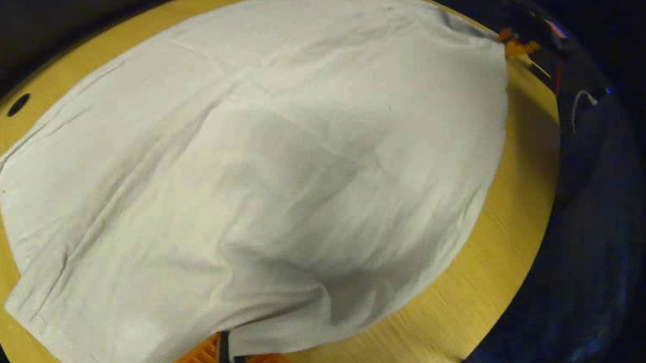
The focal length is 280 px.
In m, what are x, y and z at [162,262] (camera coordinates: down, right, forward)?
(0.057, -0.101, 0.143)

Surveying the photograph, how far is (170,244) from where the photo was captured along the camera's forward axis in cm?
15.2

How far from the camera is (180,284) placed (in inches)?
5.38

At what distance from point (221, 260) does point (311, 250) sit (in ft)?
0.19

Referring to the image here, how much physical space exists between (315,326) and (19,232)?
0.915 feet

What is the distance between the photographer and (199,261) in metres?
0.15

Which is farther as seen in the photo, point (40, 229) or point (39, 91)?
point (39, 91)

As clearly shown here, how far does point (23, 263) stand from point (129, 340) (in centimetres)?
14.4

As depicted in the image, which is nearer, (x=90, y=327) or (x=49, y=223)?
(x=90, y=327)

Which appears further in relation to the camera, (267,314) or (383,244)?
(383,244)

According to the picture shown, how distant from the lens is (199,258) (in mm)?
149

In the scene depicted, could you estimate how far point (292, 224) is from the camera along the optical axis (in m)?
0.17

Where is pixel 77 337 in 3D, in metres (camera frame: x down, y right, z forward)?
(0.121, -0.164, 0.100)

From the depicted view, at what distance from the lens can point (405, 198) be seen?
0.632 feet

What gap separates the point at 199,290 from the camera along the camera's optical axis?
0.14 metres

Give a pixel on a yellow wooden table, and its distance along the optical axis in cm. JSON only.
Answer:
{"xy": [458, 290], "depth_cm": 16.7}

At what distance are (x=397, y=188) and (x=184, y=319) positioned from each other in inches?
6.82

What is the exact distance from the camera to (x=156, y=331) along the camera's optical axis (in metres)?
0.12
